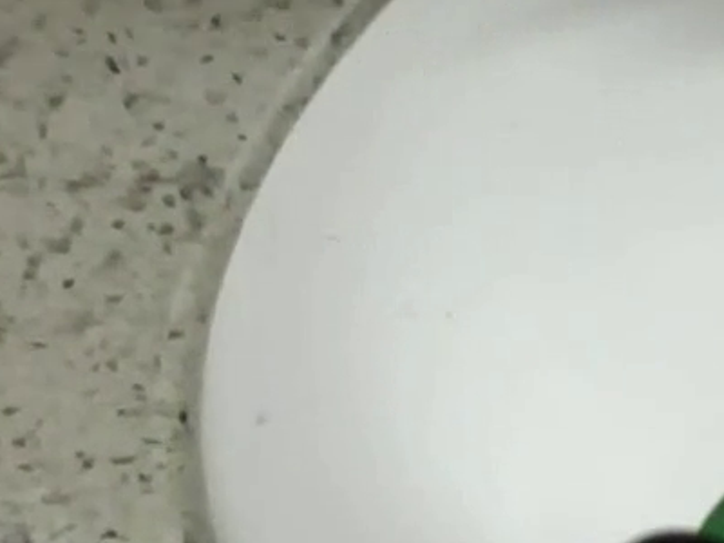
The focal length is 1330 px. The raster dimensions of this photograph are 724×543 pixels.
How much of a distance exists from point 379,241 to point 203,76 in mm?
54

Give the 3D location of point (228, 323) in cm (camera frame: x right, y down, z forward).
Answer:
(-2.7, 1.1, 29.8)

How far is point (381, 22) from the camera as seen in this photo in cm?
26.8

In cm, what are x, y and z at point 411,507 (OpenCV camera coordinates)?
(1.3, 6.2, 35.1)

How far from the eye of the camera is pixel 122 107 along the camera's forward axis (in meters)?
0.28

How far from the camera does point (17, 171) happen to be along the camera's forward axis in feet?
0.93

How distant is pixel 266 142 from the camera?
27.8cm

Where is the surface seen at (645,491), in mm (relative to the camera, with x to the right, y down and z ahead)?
(74, 59, 346)

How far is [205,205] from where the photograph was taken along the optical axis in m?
0.28

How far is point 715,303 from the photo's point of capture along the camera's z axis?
0.32 meters

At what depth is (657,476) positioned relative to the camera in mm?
344

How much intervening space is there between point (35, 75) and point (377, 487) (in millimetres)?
131

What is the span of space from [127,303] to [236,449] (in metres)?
0.05

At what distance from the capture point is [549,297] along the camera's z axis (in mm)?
324

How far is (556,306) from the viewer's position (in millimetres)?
325

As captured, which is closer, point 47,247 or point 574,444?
point 47,247

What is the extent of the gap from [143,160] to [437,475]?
115 mm

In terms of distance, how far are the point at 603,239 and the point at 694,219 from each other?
0.02 meters

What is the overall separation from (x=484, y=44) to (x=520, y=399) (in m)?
0.10

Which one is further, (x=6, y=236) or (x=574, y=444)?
(x=574, y=444)
